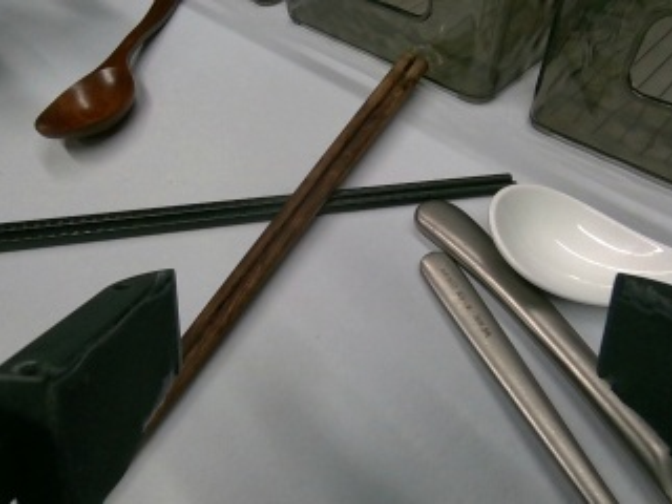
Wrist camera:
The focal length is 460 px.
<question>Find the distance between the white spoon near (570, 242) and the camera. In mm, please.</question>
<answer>Approximately 148 millimetres</answer>
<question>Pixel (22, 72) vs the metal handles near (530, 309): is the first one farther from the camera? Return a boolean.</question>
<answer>True</answer>
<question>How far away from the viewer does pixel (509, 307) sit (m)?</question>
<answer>Approximately 0.147 metres</answer>
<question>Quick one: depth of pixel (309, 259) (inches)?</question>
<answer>Approximately 6.7 inches</answer>
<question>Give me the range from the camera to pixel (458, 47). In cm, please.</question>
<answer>Approximately 20.6 centimetres</answer>
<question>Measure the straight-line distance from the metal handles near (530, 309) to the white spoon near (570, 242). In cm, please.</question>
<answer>Approximately 2.7 centimetres</answer>
